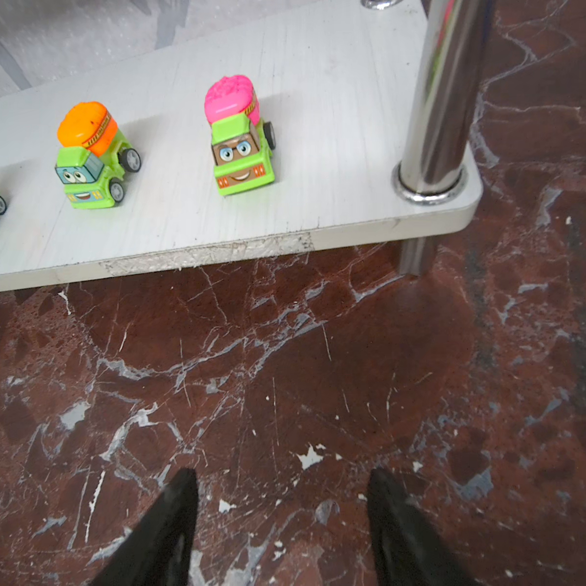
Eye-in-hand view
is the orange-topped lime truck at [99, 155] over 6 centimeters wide no
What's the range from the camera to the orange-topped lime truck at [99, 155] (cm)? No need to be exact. 18 centimeters
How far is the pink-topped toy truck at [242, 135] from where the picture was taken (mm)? 151 millimeters
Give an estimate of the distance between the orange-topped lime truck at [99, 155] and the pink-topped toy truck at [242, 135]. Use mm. 89 millimeters
